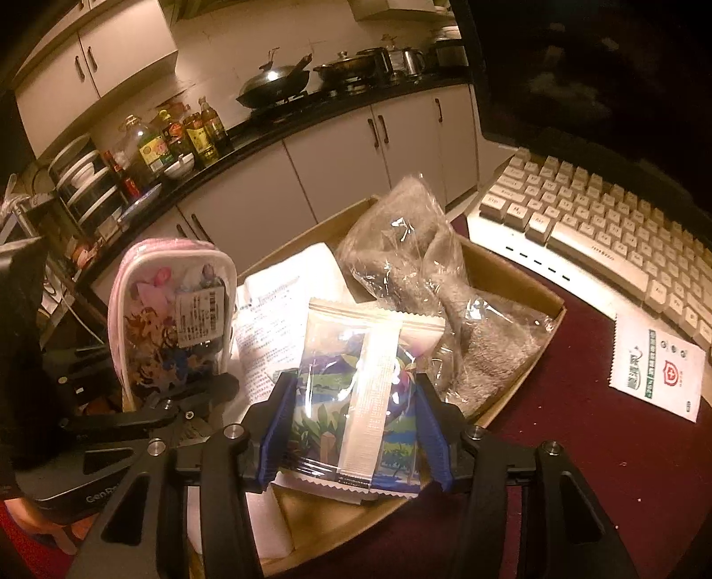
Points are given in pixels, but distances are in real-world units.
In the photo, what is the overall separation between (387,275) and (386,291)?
10 mm

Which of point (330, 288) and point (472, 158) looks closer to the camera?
point (330, 288)

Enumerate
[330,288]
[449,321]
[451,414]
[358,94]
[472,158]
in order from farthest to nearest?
[472,158] → [358,94] → [330,288] → [449,321] → [451,414]

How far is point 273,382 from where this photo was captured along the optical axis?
6.20 inches

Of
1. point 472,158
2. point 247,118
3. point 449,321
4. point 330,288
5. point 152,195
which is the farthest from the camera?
point 472,158

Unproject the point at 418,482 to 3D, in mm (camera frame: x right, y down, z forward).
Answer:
(27, 71, 93)

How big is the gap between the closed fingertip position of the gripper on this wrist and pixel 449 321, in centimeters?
5.6

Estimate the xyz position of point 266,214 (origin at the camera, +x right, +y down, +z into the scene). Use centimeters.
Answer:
(-28.1, -31.0, 83.5)

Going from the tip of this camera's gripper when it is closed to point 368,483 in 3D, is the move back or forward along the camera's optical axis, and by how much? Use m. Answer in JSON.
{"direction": "back", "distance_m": 0.036}

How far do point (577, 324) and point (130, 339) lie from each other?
273mm

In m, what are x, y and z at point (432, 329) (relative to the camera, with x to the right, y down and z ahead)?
(0.037, 0.010, 0.123)

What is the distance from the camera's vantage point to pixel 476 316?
0.410 feet

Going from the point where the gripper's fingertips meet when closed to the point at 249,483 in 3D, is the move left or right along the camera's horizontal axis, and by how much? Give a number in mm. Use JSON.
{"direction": "left", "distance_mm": 29}

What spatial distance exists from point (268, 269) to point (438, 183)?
1326mm

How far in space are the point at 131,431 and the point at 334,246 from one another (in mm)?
225

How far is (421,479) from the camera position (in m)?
0.096

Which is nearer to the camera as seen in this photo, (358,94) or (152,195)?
(152,195)

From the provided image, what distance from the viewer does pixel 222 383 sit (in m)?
0.137

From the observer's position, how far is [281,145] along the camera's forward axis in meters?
0.738

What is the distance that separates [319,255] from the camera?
0.717 feet

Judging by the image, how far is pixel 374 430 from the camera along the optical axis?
0.102 m

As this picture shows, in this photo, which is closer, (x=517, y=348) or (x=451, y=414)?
(x=451, y=414)

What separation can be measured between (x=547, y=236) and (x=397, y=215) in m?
0.137

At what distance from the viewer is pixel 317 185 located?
0.892 m

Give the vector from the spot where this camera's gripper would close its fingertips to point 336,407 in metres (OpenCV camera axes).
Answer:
(-0.007, 0.005, -0.022)

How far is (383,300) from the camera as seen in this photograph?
0.523 ft

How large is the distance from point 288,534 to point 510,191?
328 mm
